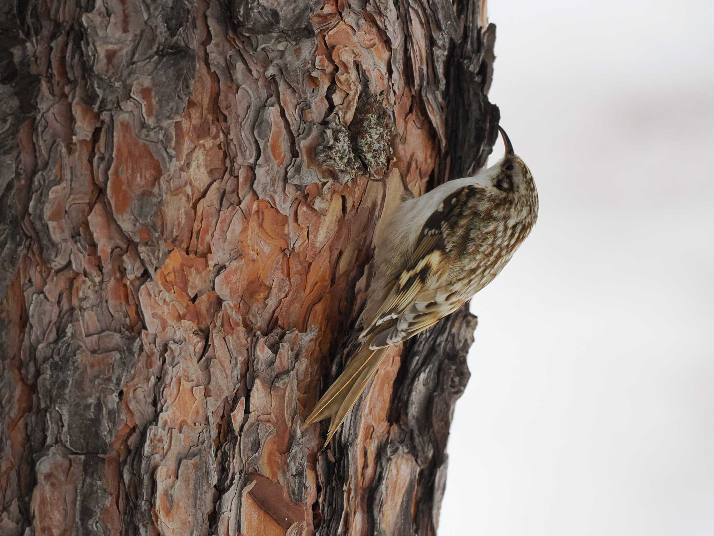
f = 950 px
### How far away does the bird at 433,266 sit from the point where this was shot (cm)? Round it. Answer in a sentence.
The bird at 433,266 has a depth from the camera of 31cm.

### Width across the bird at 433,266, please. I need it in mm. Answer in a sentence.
A gripper closing on the bird at 433,266 needs an opening of about 36mm.

